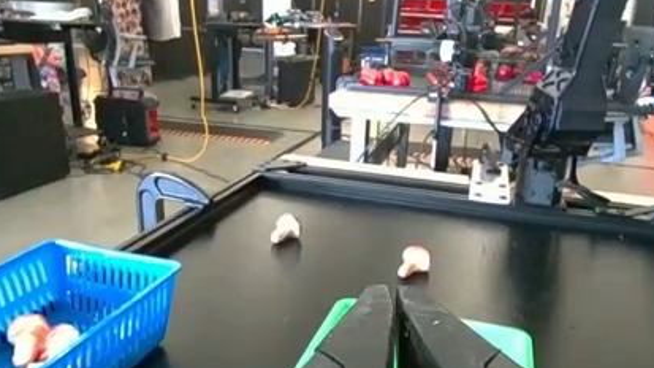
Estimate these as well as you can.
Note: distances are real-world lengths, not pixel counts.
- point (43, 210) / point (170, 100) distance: 2.32 m.
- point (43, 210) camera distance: 2.96 m.
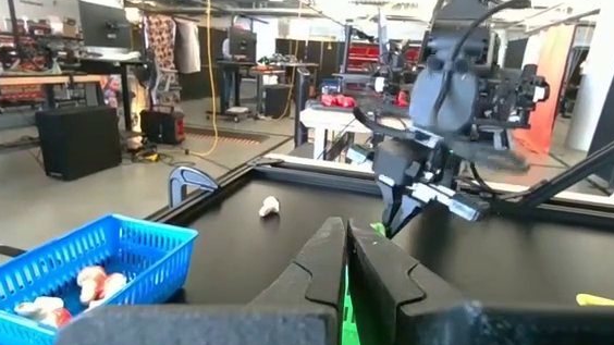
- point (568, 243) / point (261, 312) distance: 0.60 m.
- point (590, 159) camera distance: 0.54 m.
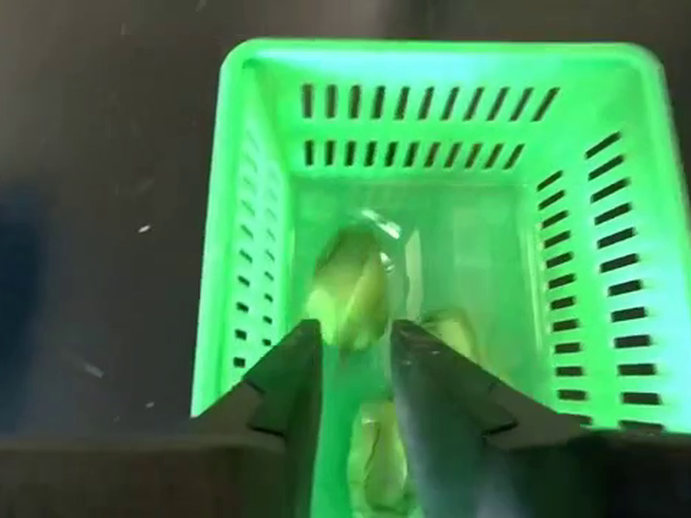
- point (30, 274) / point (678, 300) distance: 0.19 m.
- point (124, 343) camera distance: 0.15 m.
